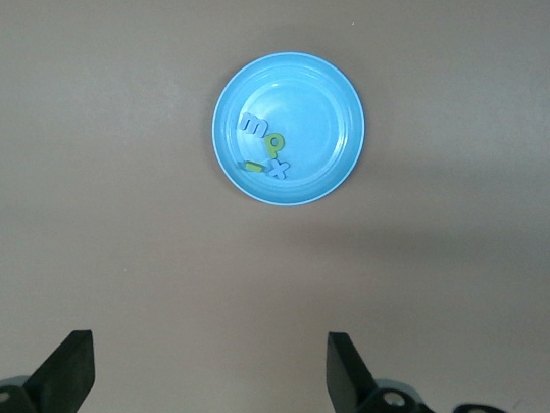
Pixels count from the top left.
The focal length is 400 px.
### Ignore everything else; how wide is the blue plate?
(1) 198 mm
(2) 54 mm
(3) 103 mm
1

